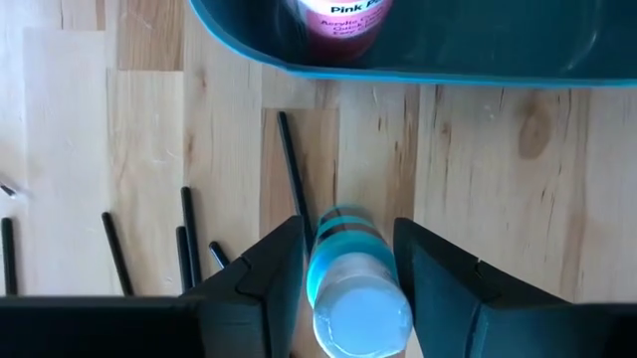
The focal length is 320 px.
Estimate depth: the pink squeeze bottle.
A. 11.2 cm
B. 5.9 cm
Answer: A
To point the jaws dead-on at the pink squeeze bottle, how much should they move horizontally and vertically in the end effector's frame?
A. left: 0.3 cm, down: 7.0 cm
B. left: 0.3 cm, up: 7.0 cm
Answer: B
